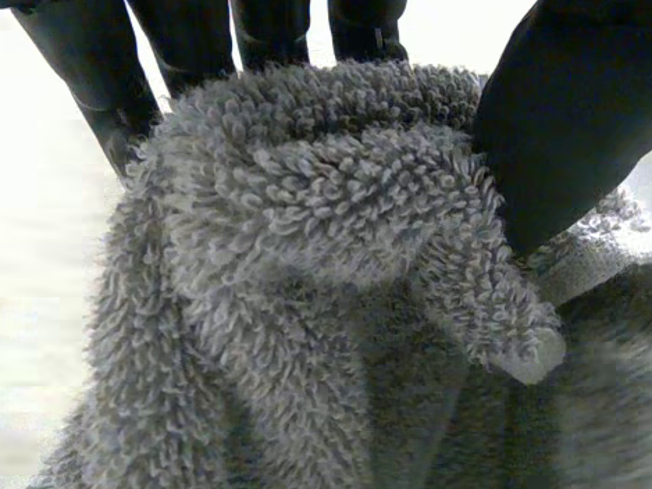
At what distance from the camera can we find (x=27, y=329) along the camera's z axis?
52.5cm

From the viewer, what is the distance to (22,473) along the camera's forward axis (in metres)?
0.488

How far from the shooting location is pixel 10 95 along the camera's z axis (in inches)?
23.08

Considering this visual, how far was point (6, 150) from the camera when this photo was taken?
0.567m

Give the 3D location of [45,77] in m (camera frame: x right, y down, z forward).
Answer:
(-0.301, -0.179, 0.608)

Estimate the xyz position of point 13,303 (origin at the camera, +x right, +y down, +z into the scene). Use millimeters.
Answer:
(-297, 57, 527)

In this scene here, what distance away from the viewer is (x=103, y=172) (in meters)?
0.604

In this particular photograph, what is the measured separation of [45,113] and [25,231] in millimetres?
133

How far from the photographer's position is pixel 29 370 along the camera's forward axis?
1.692ft

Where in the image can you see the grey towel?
(321, 359)

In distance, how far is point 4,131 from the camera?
1.878ft

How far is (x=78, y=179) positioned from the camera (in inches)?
23.23
